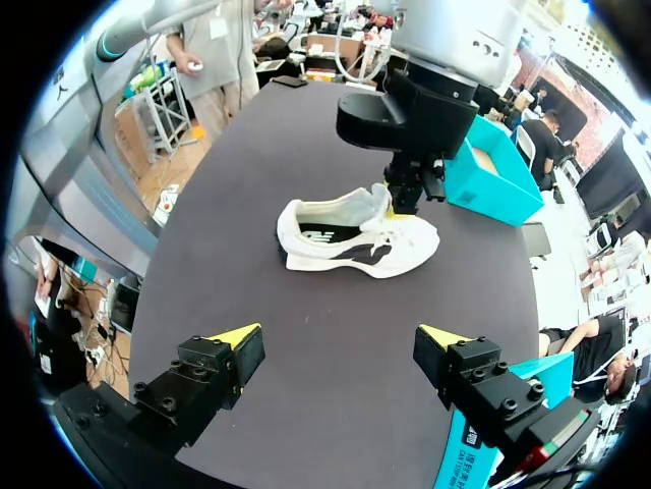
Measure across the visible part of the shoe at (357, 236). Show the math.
Actual size ~ 13.0 cm
Edge pixels: (349, 194), (364, 271)
Size in pixels = sqrt((364 - 349)**2 + (271 - 194)**2) = 78 px
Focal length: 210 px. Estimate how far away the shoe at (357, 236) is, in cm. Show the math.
Depth = focal length * actual size / size in pixels = 210 * 13.0 / 78 = 35.0 cm
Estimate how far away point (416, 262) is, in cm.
36.3
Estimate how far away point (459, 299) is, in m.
0.383
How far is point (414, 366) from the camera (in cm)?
31.8
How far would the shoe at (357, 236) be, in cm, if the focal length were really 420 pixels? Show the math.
Depth = focal length * actual size / size in pixels = 420 * 13.0 / 78 = 70.0 cm
